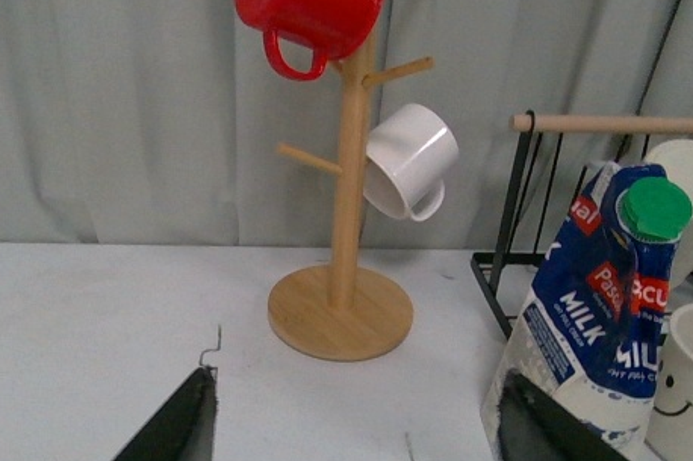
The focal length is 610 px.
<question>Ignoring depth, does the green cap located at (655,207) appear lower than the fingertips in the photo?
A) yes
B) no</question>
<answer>B)</answer>
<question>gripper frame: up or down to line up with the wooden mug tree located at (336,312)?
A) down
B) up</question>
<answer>A)</answer>
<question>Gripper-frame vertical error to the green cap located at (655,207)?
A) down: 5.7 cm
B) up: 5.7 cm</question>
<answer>A)</answer>
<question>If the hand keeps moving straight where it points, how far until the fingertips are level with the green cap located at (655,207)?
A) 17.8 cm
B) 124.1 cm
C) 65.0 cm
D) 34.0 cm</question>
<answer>A)</answer>
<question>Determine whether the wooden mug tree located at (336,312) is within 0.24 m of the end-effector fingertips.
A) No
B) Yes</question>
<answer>A)</answer>
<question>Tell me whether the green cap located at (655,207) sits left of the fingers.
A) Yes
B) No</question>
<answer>B)</answer>
